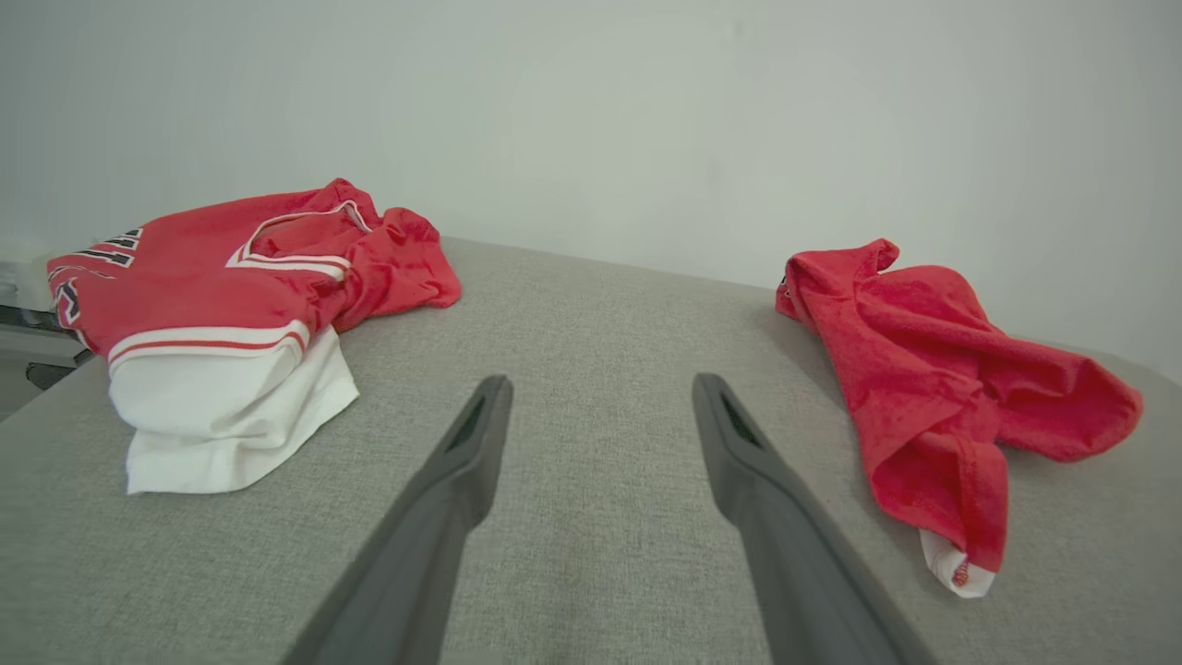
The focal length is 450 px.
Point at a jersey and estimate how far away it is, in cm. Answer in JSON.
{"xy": [212, 287], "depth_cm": 24.5}
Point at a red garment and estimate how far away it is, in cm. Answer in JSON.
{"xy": [923, 370], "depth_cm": 25.7}
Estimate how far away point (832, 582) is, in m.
0.060
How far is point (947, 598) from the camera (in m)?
0.200
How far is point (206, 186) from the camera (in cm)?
61.9
